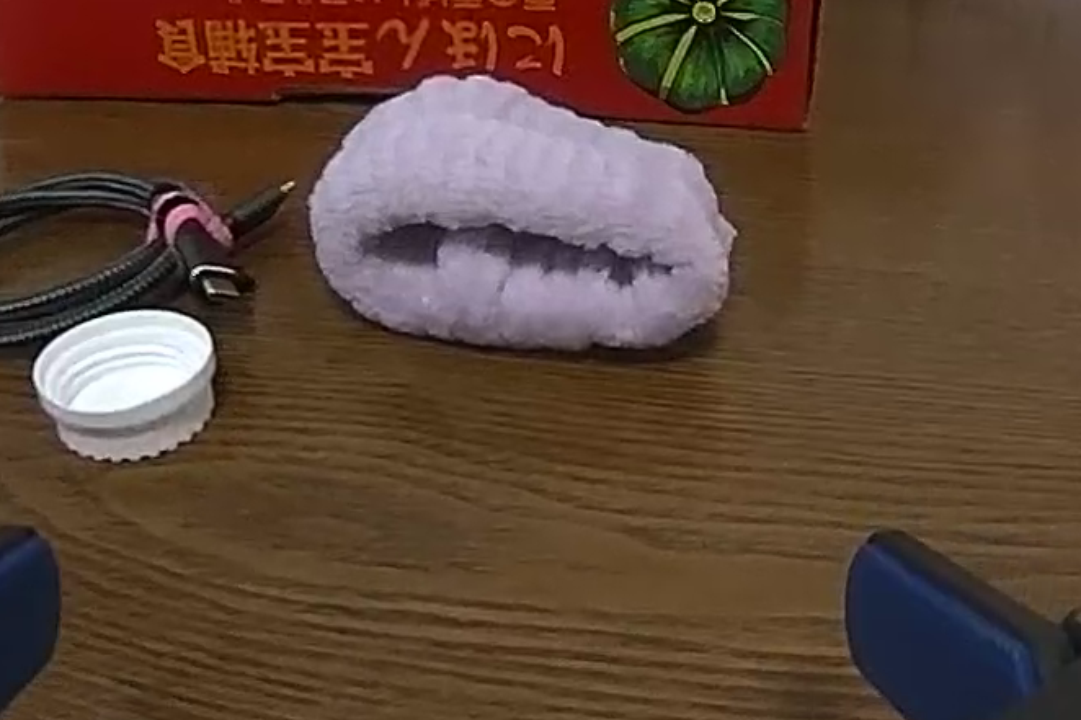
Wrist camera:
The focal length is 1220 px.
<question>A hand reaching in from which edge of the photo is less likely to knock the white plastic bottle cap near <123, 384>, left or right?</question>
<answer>right</answer>
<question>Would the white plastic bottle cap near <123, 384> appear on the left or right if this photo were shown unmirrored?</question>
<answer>left</answer>
